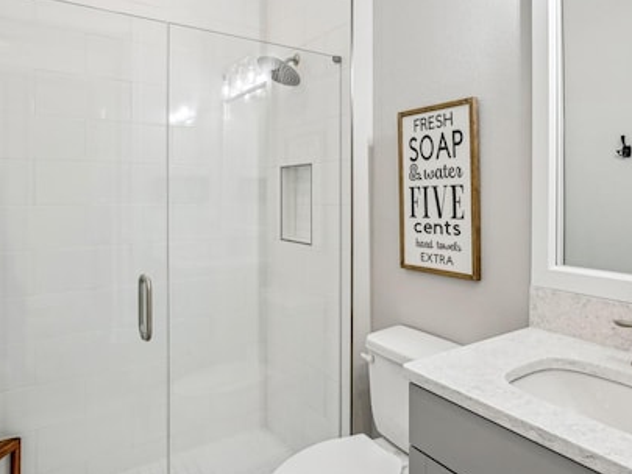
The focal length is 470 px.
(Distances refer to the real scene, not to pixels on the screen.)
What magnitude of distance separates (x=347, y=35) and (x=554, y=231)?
3.84ft

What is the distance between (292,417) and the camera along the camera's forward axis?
2061mm

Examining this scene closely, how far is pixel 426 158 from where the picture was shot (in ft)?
5.28

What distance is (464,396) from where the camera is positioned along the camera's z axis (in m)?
0.89

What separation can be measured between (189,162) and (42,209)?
0.53 metres

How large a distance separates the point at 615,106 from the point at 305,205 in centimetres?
120

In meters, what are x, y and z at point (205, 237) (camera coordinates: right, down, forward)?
(-0.43, 0.00, 1.88)

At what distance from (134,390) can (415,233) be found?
4.11 ft

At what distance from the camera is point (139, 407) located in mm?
1927

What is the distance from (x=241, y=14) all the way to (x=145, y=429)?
197 centimetres

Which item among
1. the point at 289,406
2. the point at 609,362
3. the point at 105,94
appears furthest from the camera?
the point at 289,406

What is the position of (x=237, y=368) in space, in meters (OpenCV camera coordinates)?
(-0.32, 0.54, 2.02)

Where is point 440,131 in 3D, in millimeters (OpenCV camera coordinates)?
(427, -361, 1539)

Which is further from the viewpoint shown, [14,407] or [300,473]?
[14,407]

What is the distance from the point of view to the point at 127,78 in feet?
5.74

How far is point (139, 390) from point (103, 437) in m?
0.22

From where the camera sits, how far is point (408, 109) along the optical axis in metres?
1.69

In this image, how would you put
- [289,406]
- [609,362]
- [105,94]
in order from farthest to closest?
1. [289,406]
2. [105,94]
3. [609,362]

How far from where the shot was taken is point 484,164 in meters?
1.41

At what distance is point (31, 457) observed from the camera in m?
1.85

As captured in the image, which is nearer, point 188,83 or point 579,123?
point 579,123

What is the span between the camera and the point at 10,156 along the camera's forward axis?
5.42 feet
